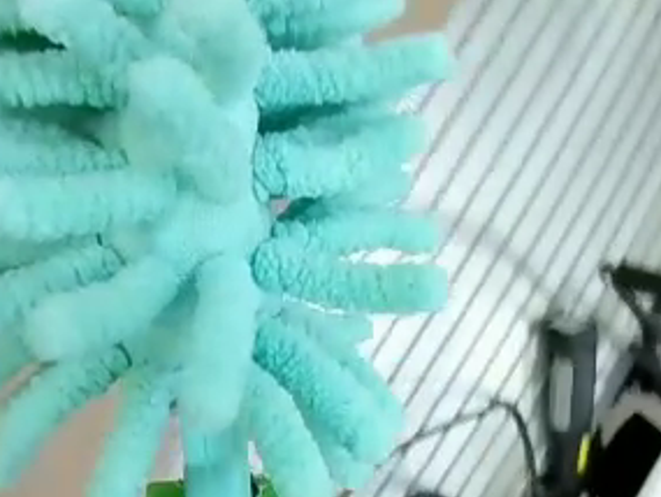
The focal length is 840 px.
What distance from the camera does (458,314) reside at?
0.72 metres

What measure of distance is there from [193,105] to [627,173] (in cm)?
78.6

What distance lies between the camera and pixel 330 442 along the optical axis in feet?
0.38

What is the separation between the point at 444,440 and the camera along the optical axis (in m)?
0.73

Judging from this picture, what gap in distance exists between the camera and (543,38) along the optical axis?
0.72 m

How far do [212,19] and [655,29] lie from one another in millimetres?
809

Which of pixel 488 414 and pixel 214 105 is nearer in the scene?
pixel 214 105

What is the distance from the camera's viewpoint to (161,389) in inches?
4.09

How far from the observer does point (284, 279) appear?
0.11m

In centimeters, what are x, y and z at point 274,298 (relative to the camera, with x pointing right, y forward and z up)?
(-0.7, 11.0, -0.6)

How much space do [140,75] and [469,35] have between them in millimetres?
621

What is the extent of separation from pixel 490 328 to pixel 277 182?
655mm

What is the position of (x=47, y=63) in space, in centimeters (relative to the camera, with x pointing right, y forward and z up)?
(-3.3, 9.5, 2.3)

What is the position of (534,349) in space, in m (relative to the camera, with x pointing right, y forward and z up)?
(0.193, 0.775, -0.092)

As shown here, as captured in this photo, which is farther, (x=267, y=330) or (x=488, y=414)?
(x=488, y=414)

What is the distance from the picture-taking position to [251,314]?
0.332 ft

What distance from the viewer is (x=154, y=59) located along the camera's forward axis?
9.3 centimetres

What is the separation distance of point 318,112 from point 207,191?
0.076 feet

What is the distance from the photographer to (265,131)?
11.0 cm
